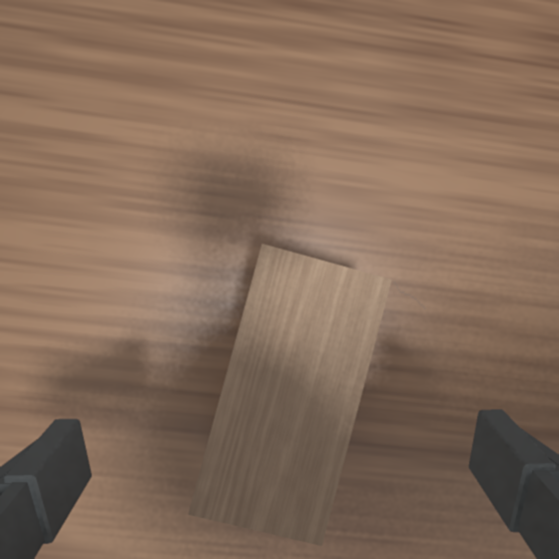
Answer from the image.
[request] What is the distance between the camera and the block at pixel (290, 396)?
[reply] approximately 11 centimeters
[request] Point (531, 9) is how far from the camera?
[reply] approximately 17 centimeters
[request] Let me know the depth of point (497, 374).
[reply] approximately 16 centimeters
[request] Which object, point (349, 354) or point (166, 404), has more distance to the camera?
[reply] point (166, 404)
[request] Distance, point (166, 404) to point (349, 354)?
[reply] approximately 9 centimeters
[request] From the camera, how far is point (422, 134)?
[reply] approximately 16 centimeters
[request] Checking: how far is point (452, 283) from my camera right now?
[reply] approximately 16 centimeters
